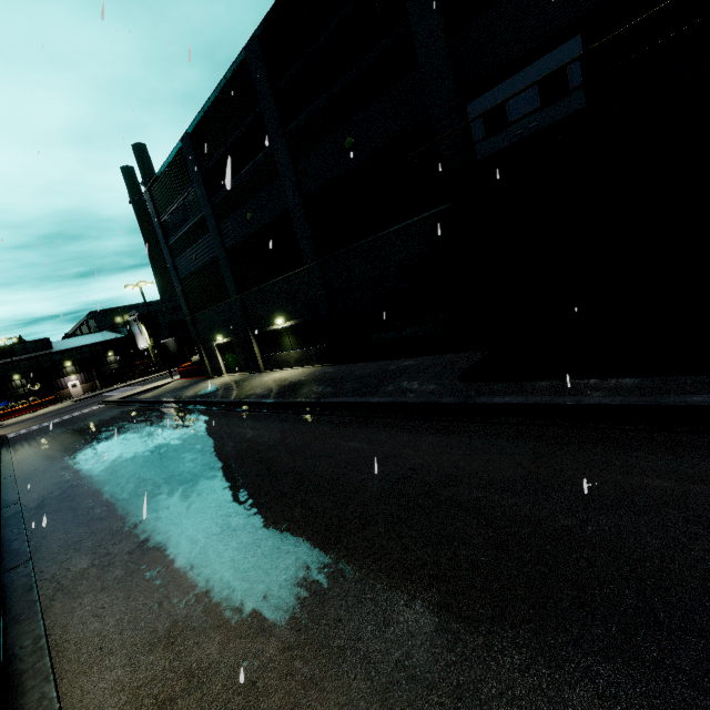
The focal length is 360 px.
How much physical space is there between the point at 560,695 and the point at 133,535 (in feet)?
21.8

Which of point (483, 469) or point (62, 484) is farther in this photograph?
point (62, 484)

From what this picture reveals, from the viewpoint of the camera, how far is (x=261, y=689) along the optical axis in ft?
9.84

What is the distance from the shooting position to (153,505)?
7336 mm

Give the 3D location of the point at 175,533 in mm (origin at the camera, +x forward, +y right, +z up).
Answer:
(5969, -3012, -2994)

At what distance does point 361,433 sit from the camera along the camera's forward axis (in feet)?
26.9

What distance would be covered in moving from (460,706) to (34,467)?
17720 mm

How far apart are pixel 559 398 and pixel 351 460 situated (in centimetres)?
400

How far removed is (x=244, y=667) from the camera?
324 cm

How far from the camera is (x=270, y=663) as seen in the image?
3203 mm

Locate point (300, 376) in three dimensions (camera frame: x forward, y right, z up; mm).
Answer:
(17906, -2770, -1091)

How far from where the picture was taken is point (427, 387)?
10.6 m

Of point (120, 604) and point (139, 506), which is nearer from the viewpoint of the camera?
point (120, 604)

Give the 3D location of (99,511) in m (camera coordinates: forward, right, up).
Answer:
(7.77, -5.60, -3.44)

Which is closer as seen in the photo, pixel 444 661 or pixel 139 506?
pixel 444 661

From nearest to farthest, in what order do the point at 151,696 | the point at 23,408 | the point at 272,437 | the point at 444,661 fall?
the point at 444,661, the point at 151,696, the point at 272,437, the point at 23,408

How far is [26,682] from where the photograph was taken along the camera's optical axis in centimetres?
364

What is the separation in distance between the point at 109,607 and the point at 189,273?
84.1 feet

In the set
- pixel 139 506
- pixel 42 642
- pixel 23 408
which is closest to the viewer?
pixel 42 642

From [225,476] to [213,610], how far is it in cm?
401

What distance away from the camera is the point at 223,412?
1472 cm

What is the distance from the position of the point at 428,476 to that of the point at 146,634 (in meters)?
4.02

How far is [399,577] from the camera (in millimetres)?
3773
